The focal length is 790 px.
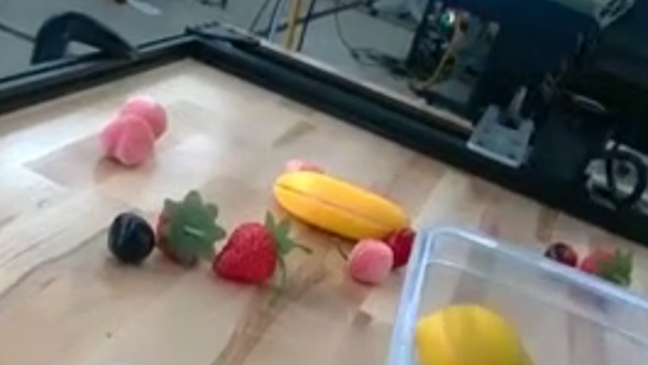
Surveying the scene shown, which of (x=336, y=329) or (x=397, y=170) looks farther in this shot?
(x=397, y=170)

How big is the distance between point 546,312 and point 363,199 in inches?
5.93

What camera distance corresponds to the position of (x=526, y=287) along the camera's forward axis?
0.427 meters

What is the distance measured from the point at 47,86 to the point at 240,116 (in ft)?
0.585

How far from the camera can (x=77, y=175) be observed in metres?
0.513

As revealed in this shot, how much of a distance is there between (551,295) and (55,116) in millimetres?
376

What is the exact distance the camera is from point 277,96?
81.6 centimetres

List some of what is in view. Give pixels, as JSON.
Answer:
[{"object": "yellow lemon", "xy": [465, 346]}]

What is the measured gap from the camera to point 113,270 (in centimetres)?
42.0

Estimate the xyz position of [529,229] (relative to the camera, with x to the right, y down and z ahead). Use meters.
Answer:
(0.175, 0.042, 0.703)

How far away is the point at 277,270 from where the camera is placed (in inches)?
18.85

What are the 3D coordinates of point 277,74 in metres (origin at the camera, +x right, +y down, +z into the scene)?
(-0.051, -0.110, 0.840)

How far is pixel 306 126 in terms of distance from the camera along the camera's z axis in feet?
2.503

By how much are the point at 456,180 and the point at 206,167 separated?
0.266 meters

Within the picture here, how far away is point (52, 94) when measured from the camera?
24.65 inches

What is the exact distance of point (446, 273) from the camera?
0.423m
